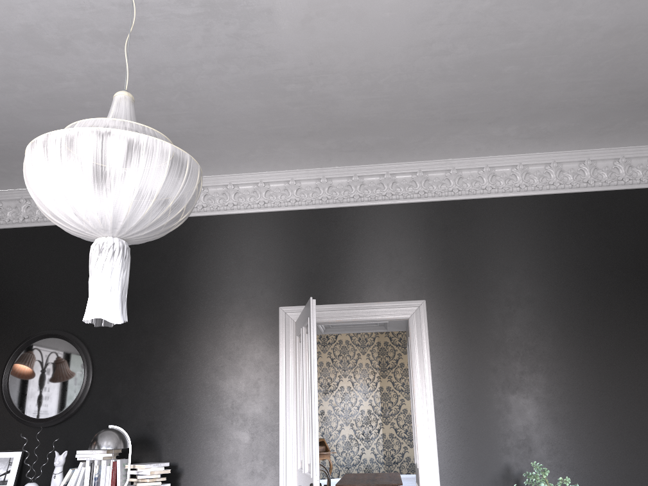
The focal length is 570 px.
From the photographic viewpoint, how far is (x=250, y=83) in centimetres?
433

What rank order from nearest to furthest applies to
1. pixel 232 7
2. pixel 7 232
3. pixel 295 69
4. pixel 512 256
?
1. pixel 232 7
2. pixel 295 69
3. pixel 512 256
4. pixel 7 232

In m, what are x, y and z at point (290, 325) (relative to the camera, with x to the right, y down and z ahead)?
(-0.32, 0.78, 5.40)

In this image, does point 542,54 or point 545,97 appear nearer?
point 542,54

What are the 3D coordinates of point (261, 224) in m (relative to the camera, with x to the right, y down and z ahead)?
(-0.63, -0.19, 5.76)

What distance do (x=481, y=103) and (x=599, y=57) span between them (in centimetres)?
90

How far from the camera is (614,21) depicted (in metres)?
3.77

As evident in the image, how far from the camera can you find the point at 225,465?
16.6 feet

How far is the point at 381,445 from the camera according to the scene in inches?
530

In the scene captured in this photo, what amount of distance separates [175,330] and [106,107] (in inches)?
85.3

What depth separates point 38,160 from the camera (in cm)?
236

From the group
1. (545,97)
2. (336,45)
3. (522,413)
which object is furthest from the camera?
(522,413)

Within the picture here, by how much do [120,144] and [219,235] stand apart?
11.4ft

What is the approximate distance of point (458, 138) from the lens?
5.22 metres

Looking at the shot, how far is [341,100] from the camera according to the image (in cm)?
458

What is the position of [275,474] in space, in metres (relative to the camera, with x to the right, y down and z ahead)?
(-0.43, 2.06, 5.01)

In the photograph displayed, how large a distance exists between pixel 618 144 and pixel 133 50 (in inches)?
172

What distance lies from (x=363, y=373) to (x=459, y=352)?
8.89m

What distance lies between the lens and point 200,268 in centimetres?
568

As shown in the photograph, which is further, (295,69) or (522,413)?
(522,413)

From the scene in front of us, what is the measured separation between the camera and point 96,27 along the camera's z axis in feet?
12.2

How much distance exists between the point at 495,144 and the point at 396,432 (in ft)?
32.3

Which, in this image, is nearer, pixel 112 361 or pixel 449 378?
pixel 449 378
